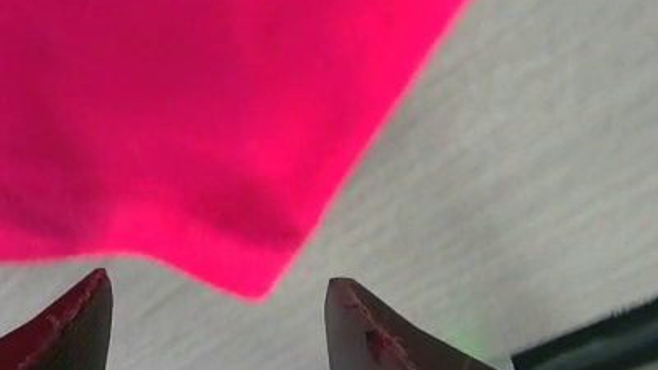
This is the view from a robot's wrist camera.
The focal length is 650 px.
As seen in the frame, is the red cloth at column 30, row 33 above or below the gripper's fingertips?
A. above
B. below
A
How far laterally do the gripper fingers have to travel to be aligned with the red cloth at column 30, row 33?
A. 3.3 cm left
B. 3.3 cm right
A
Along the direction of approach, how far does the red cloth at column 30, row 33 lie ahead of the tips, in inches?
0.6 in
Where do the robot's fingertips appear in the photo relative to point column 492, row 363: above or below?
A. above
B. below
A
